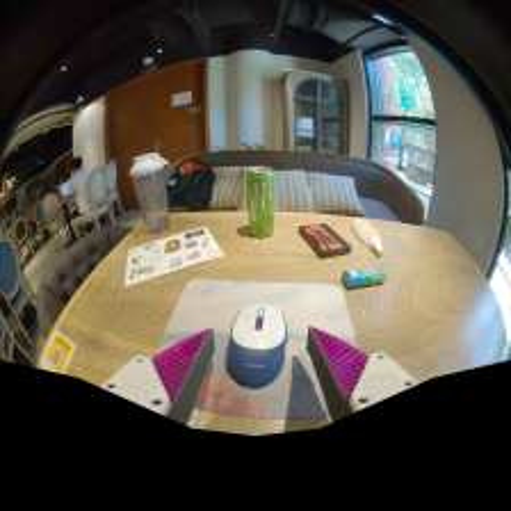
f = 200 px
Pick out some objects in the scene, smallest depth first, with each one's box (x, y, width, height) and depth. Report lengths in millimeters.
1. white and blue computer mouse: [226, 303, 61, 85]; 185 mm
2. mouse pad: [160, 278, 196, 142]; 293 mm
3. green beverage can: [246, 167, 30, 70]; 387 mm
4. clear plastic tumbler: [130, 153, 41, 82]; 399 mm
5. sticker sheet: [125, 228, 99, 59]; 418 mm
6. black and red cassette tape: [299, 224, 52, 34]; 423 mm
7. striped pillow: [308, 173, 57, 44]; 1134 mm
8. striped pillow: [240, 167, 77, 45]; 1154 mm
9. black backpack: [167, 167, 47, 43]; 1198 mm
10. striped pillow: [210, 167, 32, 43]; 1257 mm
11. white chair: [71, 167, 45, 70]; 1775 mm
12. white chair: [105, 160, 18, 54]; 2237 mm

